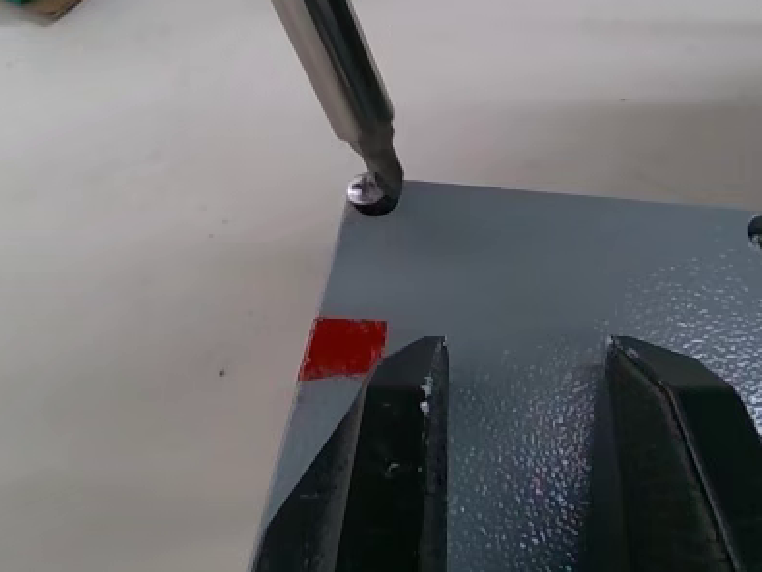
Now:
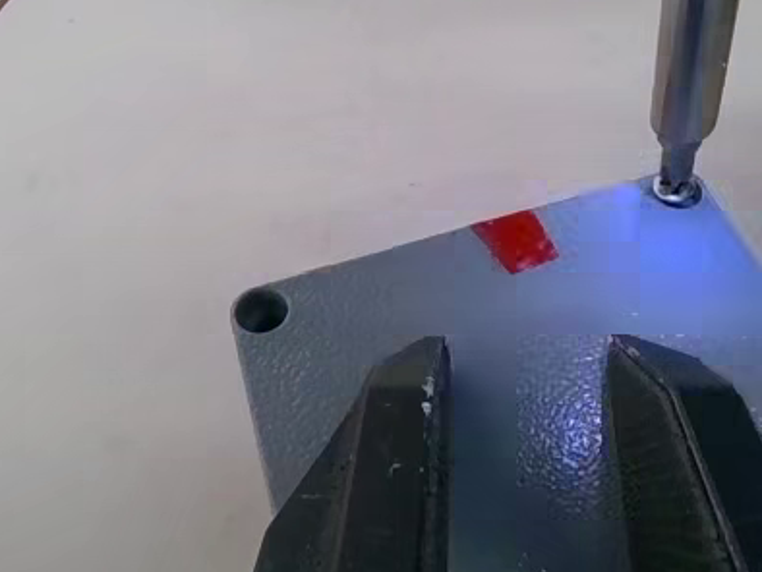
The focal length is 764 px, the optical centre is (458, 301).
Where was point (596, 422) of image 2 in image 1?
moved
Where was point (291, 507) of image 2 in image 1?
on the gripper
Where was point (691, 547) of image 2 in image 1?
on the gripper
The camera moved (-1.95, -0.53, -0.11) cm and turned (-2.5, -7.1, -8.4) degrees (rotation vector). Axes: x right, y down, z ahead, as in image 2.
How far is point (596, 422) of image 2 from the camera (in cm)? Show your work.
In image 1: it moved, so can't triangulate
Depth by eye ≈ 10.1 cm
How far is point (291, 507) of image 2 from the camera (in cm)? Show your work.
In image 1: it moves with the camera, so can't triangulate
Depth by eye ≈ 6.9 cm
